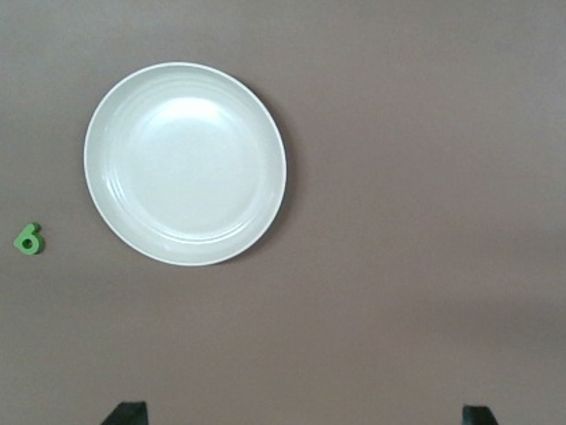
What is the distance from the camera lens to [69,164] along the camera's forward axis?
0.575m

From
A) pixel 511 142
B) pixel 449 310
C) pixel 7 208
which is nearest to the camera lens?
pixel 511 142

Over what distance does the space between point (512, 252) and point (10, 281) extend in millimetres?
540

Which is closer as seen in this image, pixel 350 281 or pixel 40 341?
pixel 350 281

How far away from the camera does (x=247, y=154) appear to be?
0.540m

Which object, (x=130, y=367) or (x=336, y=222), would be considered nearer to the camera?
(x=336, y=222)

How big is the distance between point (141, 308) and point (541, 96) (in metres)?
0.471

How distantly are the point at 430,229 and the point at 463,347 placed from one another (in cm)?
13.8

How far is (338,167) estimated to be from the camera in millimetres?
536

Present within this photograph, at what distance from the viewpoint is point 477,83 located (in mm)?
500

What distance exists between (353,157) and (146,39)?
231 millimetres

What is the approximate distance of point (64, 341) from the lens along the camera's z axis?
0.620 m

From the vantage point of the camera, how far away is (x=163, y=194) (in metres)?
0.562

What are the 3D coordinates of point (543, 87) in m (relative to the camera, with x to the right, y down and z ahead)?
(0.252, -0.122, 0.492)

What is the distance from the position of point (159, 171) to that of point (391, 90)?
9.72 inches

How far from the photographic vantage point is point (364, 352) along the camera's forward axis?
0.573m

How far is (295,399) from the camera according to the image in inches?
23.47

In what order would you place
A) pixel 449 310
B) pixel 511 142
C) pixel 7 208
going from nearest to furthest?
pixel 511 142 → pixel 449 310 → pixel 7 208

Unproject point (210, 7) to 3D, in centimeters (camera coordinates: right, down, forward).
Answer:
(-6.8, -19.6, 52.3)

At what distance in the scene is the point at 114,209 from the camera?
0.560 metres

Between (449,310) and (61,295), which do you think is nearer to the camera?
(449,310)

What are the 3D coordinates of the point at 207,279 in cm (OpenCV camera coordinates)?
(-7.9, 7.2, 58.1)

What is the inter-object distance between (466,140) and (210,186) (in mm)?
261
